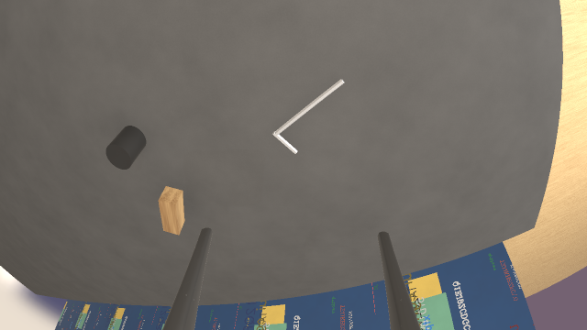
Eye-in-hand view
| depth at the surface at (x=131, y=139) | 20.0 cm |
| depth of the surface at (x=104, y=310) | 85.9 cm |
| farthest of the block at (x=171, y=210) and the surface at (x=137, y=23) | the block at (x=171, y=210) |
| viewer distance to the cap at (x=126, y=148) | 19.2 cm |
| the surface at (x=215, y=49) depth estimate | 16.8 cm |
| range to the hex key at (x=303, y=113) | 19.2 cm |
